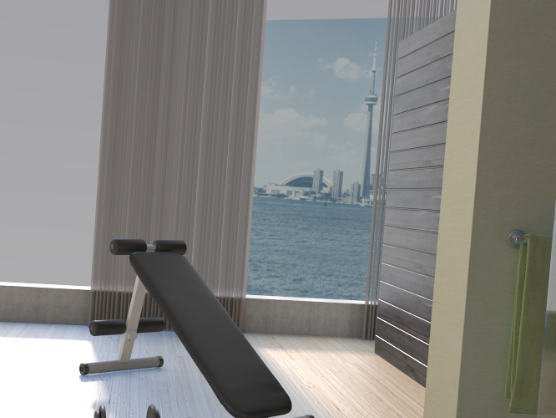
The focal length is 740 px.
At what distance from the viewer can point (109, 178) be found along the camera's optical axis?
5243 mm

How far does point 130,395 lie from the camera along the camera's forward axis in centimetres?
358

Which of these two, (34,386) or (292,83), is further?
(292,83)

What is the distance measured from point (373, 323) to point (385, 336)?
67 cm

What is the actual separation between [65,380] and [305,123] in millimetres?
32644

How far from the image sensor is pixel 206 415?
133 inches

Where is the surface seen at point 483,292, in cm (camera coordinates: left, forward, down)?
(-50, 181, 20)

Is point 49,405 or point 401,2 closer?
point 49,405

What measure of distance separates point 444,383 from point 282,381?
2.32m

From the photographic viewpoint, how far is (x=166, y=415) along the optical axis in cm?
330

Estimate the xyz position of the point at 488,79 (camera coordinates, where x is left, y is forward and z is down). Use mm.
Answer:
(-505, 1799, -309)

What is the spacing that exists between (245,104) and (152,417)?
305cm

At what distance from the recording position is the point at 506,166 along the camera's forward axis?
5.95 ft

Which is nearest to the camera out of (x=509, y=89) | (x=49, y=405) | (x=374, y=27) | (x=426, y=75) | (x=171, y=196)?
(x=509, y=89)

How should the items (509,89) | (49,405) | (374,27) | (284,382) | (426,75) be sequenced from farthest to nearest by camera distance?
(374,27)
(426,75)
(284,382)
(49,405)
(509,89)

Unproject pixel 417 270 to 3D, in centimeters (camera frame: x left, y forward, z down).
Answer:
(-84, 447, 37)

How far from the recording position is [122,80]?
5231 millimetres

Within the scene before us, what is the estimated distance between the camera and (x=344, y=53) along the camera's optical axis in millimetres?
35355

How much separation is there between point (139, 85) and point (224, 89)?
603mm

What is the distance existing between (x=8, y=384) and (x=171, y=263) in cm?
100

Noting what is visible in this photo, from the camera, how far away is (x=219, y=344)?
3386mm

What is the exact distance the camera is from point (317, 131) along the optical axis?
3573 centimetres

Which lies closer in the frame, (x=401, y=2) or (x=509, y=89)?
(x=509, y=89)
